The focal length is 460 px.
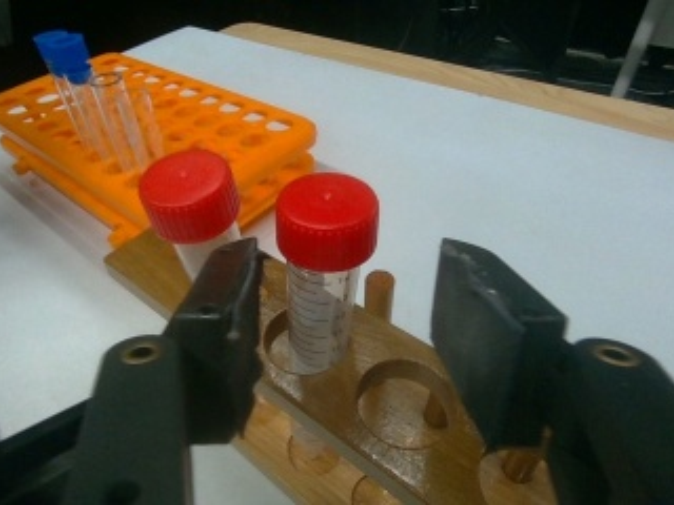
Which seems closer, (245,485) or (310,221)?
(310,221)

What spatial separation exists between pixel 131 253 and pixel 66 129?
0.683ft

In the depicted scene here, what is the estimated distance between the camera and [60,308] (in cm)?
24.1

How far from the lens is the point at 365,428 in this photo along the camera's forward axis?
104mm

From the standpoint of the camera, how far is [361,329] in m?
0.123

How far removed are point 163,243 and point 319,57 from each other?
39.5 centimetres

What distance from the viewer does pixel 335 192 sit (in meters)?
0.092

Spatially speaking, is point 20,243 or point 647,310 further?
point 20,243

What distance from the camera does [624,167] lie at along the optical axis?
1.058 feet

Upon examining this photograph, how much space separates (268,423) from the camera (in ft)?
0.581

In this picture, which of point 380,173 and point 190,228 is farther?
point 380,173

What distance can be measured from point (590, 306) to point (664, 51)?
2.047 m

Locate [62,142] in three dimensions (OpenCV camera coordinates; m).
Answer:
(-0.177, -0.071, 0.281)

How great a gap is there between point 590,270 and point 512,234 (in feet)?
0.145

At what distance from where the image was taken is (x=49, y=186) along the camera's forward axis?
32.8 centimetres

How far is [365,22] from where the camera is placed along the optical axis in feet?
4.944

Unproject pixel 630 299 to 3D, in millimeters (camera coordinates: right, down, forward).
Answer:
(146, 24, 239)

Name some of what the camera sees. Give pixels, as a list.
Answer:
- wooden rack (405, 405)
